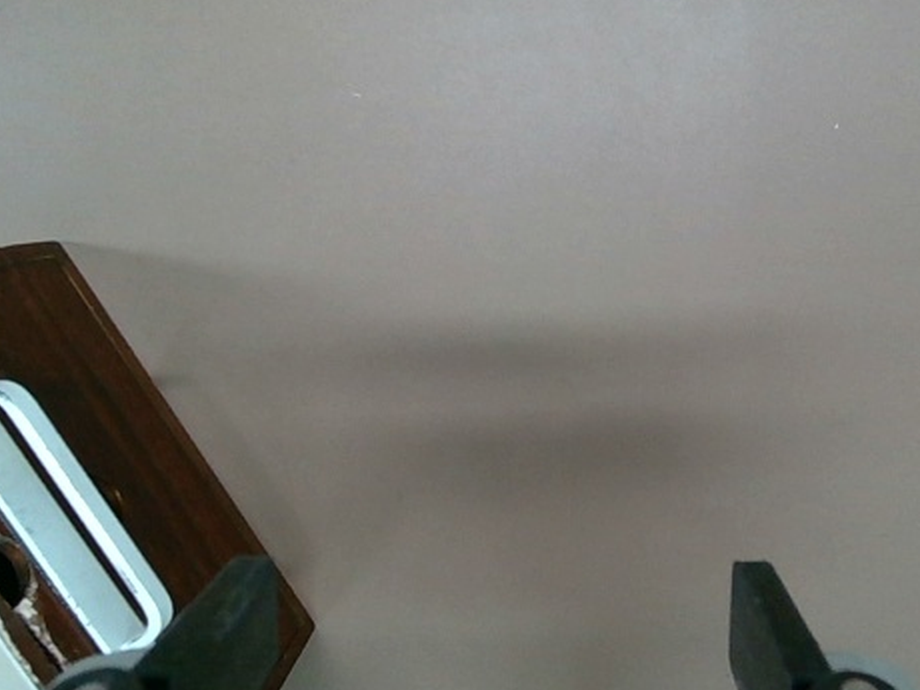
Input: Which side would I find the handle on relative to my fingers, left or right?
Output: Left
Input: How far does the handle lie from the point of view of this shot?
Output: Approximately 419 millimetres
